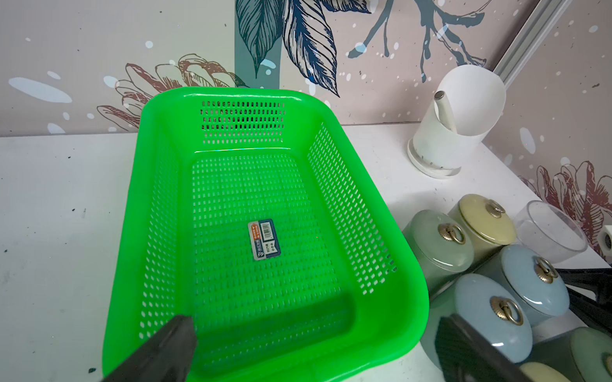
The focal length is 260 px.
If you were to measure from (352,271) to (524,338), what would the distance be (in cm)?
17.8

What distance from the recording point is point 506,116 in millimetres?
668

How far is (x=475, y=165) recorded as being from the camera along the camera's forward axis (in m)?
0.58

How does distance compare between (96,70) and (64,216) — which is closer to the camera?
(64,216)

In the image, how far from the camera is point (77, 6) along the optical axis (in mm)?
350

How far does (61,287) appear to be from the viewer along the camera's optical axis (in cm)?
28.7

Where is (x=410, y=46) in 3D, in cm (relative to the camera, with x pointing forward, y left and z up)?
(55.8, -23.2, 30.2)

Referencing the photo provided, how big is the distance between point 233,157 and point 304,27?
0.838ft

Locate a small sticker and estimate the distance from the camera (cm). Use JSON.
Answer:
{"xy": [265, 240], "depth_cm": 35.9}

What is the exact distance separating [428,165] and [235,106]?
0.38 metres

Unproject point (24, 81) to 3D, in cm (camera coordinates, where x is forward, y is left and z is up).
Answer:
(38.8, 40.5, 15.0)

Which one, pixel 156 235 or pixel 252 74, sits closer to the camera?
pixel 156 235

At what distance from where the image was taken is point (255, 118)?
1.423 ft

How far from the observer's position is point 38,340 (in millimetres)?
259

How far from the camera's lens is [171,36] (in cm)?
40.8

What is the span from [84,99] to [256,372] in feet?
1.50

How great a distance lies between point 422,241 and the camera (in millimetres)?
304

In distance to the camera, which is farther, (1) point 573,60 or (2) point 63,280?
(1) point 573,60
